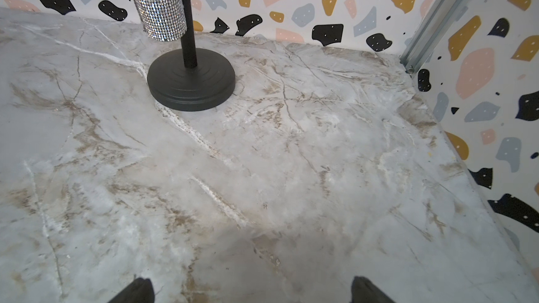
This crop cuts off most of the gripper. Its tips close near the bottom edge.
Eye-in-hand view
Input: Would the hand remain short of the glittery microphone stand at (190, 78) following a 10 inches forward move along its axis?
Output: no
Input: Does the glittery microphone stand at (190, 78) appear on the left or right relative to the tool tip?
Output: left
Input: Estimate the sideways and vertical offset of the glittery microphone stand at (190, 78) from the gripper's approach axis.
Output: 3.1 inches left / 2.6 inches up
